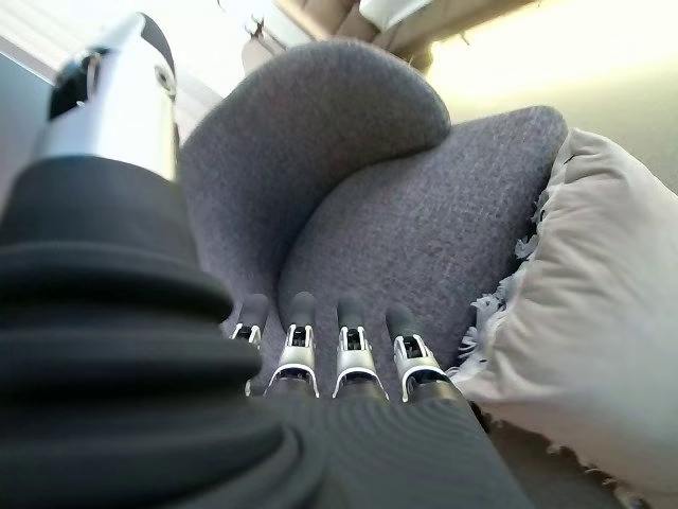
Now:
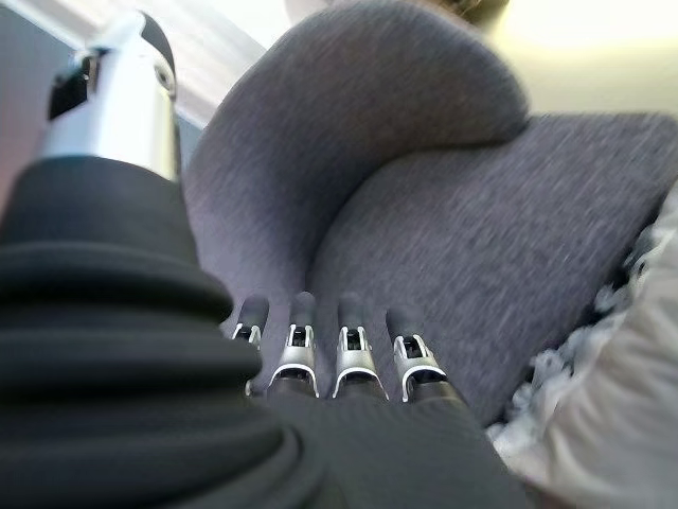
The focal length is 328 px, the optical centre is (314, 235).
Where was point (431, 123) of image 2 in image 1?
[376, 138]
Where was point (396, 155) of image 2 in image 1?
[350, 172]
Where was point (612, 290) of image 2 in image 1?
[527, 240]
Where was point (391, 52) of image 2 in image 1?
[337, 80]
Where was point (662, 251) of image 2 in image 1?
[554, 200]
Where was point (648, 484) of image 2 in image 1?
[578, 380]
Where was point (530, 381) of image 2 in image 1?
[474, 324]
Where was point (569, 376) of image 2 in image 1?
[503, 310]
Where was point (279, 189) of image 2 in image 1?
[245, 208]
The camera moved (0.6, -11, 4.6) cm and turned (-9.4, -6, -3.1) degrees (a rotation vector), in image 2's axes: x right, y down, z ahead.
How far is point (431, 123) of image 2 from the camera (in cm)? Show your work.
Same point in image 1: (376, 138)
Lens distortion: small
Without the rotation = (376, 138) rotated by (9.4, 6, 3.1) degrees = (425, 77)
Shift in y = 77 − 123 = -46 px
Pixels from centre = 77 − 235 = -158 px
Depth = (focal length × move down − pixels from centre × move ahead) ÷ shift = (328 × (-11) − (-158) × 4.6) ÷ (-46) = (-3608 − (-726.8)) ÷ (-46) = -2881.2 ÷ (-46) = 62.6 cm
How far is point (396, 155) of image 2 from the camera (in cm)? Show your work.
Same point in image 1: (350, 172)
Lens distortion: small
Without the rotation = (350, 172) rotated by (9.4, 6, 3.1) degrees = (393, 115)
Shift in y = 115 − 155 = -40 px
Pixels from centre = 115 − 235 = -120 px
Depth = (focal length × move down − pixels from centre × move ahead) ÷ shift = (328 × (-11) − (-120) × 4.6) ÷ (-40) = (-3608 − (-552)) ÷ (-40) = -3056 ÷ (-40) = 76.4 cm
